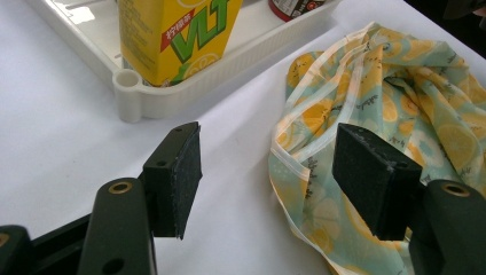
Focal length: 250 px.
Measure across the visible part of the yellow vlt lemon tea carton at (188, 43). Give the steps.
True size ≈ 7.2 cm
Edges: (120, 43), (226, 43)
Apparent size = 226 − 120 = 106 px
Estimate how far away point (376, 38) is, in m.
0.27
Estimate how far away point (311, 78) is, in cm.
20.8
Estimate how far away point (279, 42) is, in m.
0.25
